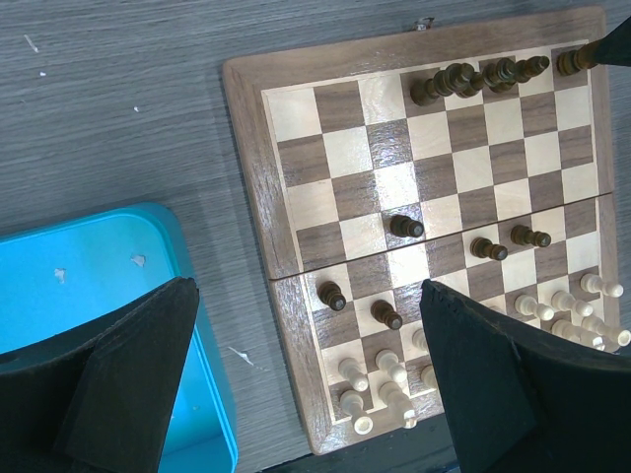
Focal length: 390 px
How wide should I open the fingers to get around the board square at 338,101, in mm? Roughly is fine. 29 mm
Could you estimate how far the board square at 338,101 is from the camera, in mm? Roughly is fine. 253 mm
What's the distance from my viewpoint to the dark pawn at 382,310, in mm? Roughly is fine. 271 mm
